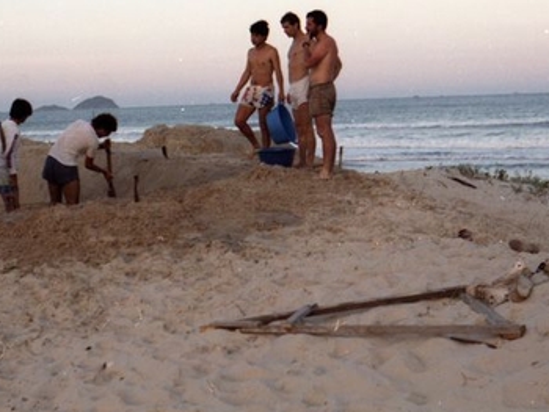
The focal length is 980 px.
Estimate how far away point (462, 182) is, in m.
11.672
